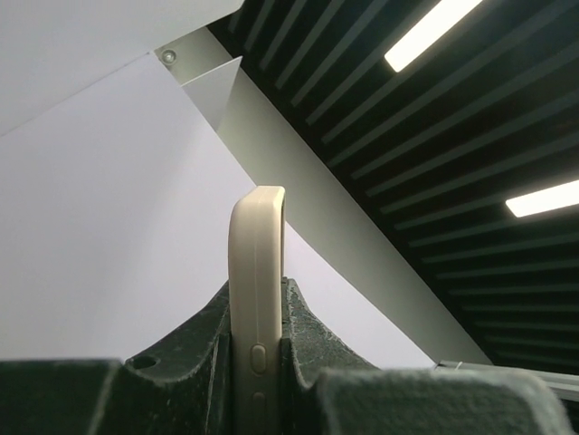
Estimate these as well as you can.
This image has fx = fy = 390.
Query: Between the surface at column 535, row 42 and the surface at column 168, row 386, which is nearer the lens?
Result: surface at column 168, row 386
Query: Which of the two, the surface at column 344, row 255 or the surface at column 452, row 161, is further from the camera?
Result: surface at column 344, row 255
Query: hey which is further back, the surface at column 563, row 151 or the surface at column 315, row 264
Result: surface at column 563, row 151
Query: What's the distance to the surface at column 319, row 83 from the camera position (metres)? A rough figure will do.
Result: 2.3
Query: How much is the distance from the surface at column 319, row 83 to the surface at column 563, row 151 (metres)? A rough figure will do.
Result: 1.3
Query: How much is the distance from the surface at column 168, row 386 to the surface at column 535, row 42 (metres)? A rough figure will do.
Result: 1.9
